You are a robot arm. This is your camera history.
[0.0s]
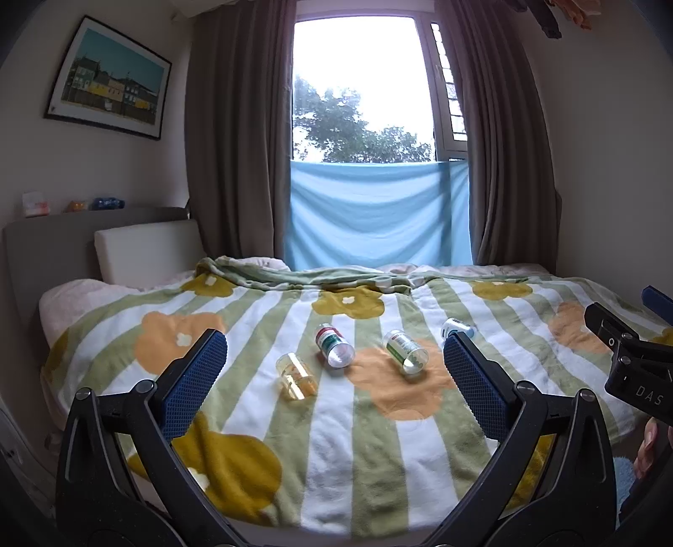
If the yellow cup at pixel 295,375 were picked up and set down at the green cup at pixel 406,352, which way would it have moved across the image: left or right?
right
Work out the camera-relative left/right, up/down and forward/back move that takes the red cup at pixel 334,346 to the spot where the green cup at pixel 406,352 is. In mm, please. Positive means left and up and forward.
-150, -3, -46
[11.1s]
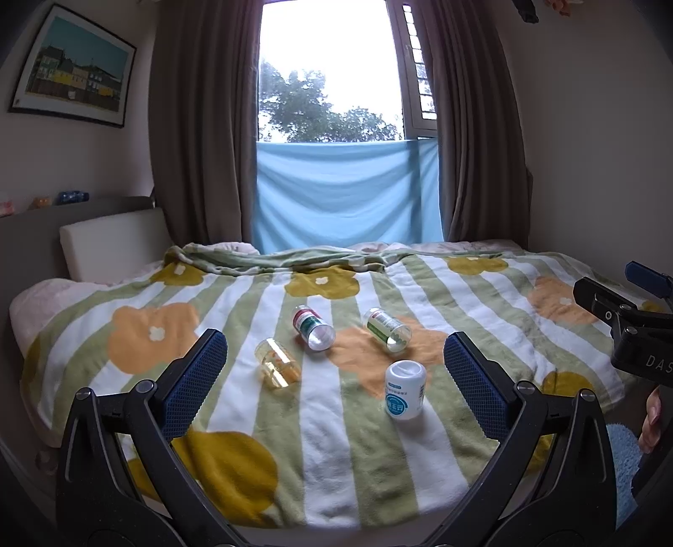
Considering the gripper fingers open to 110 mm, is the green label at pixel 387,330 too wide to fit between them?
No.
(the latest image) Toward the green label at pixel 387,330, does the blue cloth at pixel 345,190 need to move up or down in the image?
down
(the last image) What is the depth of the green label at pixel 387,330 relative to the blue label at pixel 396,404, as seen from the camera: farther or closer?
farther
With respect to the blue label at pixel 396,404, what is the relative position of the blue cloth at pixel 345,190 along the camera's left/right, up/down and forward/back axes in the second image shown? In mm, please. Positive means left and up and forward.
34, 600, 1012
